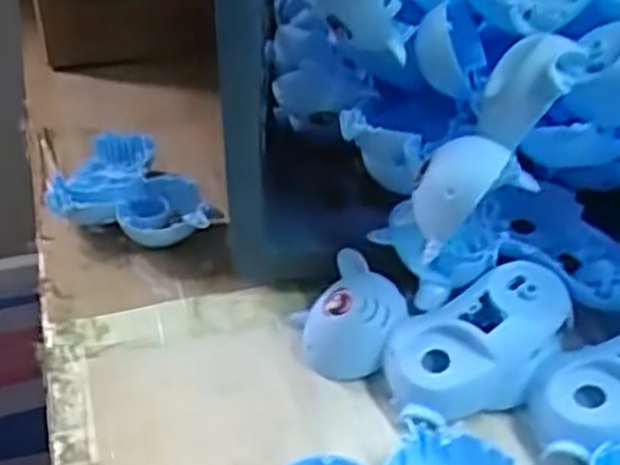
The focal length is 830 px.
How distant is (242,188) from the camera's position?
0.537 meters

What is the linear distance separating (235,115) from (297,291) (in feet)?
0.451

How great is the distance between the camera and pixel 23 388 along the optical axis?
116.7 cm

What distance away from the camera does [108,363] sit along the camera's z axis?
51.4 cm

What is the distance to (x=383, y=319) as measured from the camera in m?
0.494

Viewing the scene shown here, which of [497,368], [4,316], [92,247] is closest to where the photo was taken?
[497,368]

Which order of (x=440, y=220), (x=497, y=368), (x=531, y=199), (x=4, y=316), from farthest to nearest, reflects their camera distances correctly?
(x=4, y=316)
(x=531, y=199)
(x=497, y=368)
(x=440, y=220)

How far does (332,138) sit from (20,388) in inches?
29.07

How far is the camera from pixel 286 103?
596 mm

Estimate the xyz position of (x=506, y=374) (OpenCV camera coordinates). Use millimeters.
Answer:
(108, 78, 460)

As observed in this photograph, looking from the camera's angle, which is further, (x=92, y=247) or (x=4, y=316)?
(x=4, y=316)

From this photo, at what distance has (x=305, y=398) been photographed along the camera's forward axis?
487 millimetres

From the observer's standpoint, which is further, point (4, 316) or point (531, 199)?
point (4, 316)

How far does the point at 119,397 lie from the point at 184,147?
0.381m

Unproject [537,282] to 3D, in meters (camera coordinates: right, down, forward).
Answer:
(0.131, 0.029, 0.485)

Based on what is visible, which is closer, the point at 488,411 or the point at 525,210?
the point at 488,411

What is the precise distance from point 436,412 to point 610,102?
198 millimetres

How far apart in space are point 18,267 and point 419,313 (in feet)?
2.342

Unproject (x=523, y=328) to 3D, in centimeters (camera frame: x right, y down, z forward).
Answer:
(11.7, 5.3, 46.5)

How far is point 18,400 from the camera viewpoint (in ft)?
3.853

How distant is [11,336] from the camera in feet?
3.644

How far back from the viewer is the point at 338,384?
493 millimetres

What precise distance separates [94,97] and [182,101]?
14.2 centimetres
